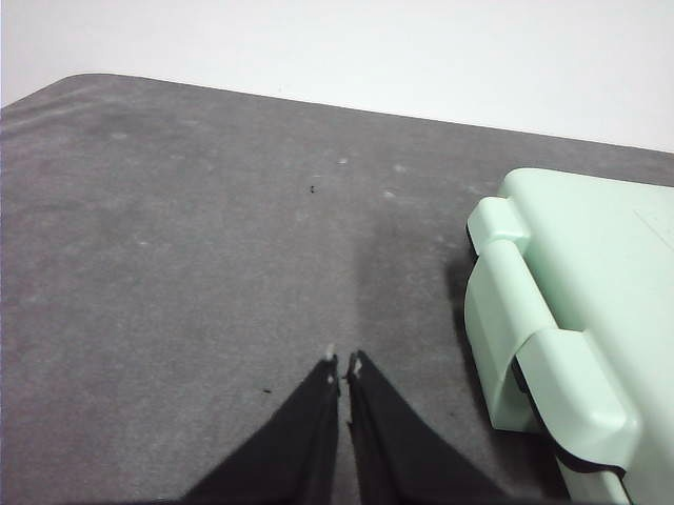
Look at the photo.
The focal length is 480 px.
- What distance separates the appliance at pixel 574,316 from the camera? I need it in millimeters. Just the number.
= 217
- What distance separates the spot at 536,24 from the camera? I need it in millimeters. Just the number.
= 618
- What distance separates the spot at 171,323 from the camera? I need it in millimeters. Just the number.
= 285
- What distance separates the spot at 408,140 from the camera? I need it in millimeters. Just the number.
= 613
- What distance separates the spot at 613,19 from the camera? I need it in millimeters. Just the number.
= 613
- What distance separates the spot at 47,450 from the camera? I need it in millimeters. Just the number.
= 211
